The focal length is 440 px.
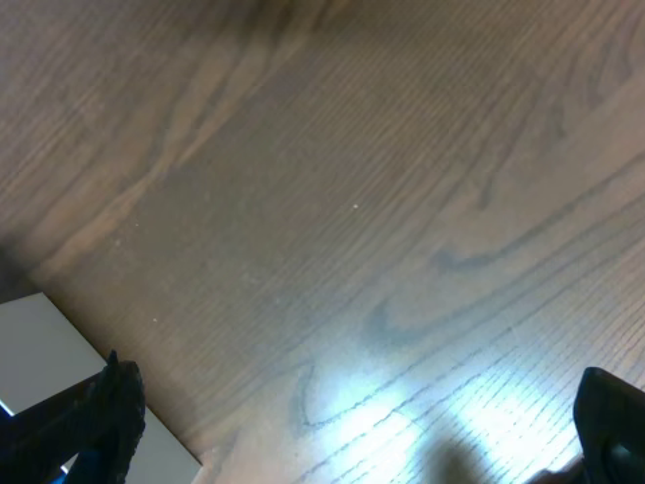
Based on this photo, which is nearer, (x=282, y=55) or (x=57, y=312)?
(x=282, y=55)

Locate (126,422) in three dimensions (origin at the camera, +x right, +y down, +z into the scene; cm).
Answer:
(-4.0, 3.7, 9.3)

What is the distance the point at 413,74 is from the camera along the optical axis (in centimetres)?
31.5

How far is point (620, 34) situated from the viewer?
0.29 meters

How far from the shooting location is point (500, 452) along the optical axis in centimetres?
33.5

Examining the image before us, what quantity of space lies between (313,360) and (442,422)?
0.11 meters

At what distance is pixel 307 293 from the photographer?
34.0 centimetres

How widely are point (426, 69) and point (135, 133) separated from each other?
0.23 m

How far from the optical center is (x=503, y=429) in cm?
33.3

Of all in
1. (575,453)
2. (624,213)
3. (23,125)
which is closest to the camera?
(624,213)

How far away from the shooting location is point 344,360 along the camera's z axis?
34.2 cm

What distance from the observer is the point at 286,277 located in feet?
1.12

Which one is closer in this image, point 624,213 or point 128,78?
point 624,213

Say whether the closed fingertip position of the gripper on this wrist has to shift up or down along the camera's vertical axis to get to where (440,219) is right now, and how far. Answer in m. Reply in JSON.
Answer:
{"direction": "up", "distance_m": 0.051}

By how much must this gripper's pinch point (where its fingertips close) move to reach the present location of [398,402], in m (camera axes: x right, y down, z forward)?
(0.053, 0.092, 0.245)

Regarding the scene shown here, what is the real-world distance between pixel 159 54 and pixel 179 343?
0.727ft

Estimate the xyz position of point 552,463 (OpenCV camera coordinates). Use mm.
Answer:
(183, 176, 331)

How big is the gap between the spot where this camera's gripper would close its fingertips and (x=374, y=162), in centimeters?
25.0

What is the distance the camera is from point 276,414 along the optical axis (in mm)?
352

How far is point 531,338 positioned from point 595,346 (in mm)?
50

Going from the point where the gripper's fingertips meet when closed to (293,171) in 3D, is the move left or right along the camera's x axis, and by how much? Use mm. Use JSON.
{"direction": "left", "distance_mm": 29}

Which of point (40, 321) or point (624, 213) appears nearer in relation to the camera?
point (624, 213)

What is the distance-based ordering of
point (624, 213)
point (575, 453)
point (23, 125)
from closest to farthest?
1. point (624, 213)
2. point (575, 453)
3. point (23, 125)

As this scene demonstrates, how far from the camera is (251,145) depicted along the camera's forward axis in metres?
0.33

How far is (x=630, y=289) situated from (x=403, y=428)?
0.20 metres

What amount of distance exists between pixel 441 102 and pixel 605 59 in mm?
123

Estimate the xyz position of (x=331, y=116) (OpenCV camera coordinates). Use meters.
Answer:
(0.007, -0.093, 0.324)
